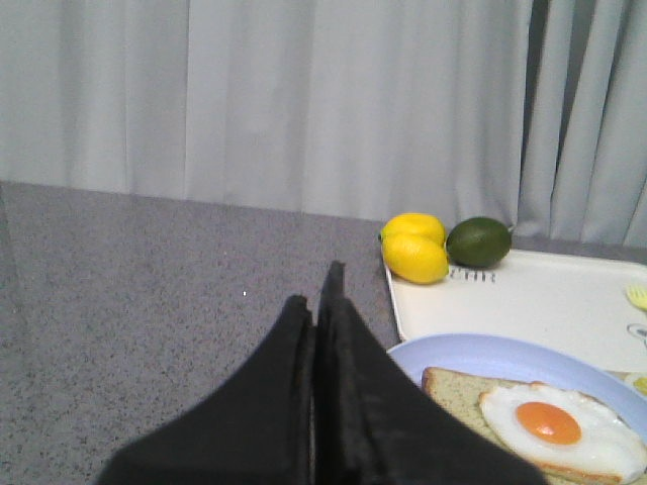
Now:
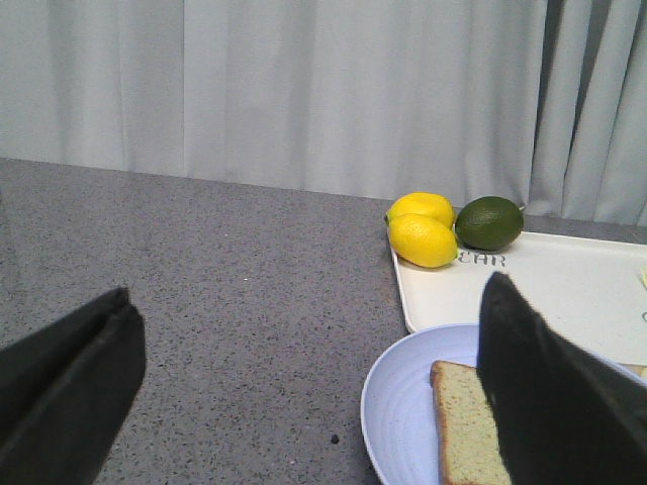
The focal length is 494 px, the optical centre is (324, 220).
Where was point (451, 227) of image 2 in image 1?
[442, 245]
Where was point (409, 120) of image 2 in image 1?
[401, 144]
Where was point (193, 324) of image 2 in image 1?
[194, 335]
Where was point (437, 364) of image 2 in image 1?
[428, 370]
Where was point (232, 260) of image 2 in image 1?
[231, 276]
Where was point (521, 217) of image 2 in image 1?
[509, 236]
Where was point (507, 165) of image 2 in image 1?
[496, 187]
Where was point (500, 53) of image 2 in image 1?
[486, 81]
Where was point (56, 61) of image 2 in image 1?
[63, 88]
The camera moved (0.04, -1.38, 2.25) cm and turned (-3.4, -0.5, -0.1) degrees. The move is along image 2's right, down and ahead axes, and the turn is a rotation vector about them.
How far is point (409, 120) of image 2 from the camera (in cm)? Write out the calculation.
Match in image 1: (401, 144)
Lens distortion: small
With the camera's turn undone = (401, 144) rotated by (3.4, 0.5, 0.1) degrees = (406, 114)
Disparity in y = 114 - 120 = -6 px, too small to triangulate
Depth by eye: about 70.8 cm
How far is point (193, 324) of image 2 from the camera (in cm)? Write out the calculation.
Match in image 1: (194, 335)
Lens distortion: small
With the camera's turn undone = (194, 335) rotated by (3.4, 0.5, 0.1) degrees = (200, 304)
Disparity in y = 304 - 324 = -20 px
Pixels from centre = 304 - 220 = 84 px
Depth = (focal length * move down - pixels from centre * move ahead) / disparity = (494 * (-1.38) - 84 * 2.25) / (-20) = (-681.72 - 189) / (-20) = -870.72 / (-20) = 43.5 cm
